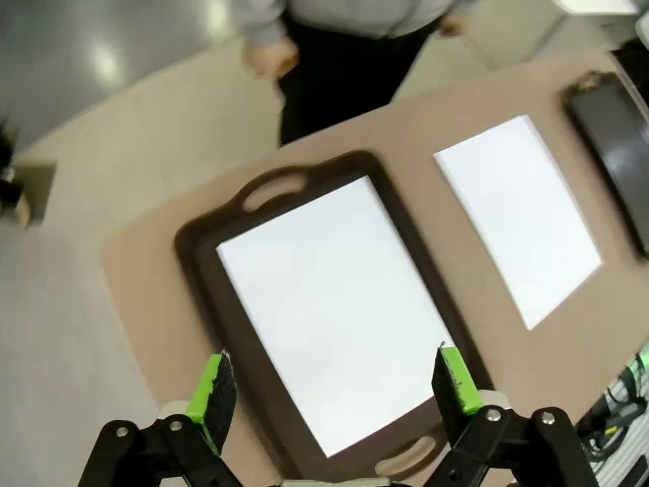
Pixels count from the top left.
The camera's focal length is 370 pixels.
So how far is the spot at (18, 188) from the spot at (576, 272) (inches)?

73.6 in

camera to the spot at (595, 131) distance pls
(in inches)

22.1 in

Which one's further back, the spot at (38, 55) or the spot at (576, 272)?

the spot at (38, 55)

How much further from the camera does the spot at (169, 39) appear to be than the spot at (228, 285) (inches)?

42.9 in

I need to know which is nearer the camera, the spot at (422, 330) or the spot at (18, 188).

the spot at (422, 330)

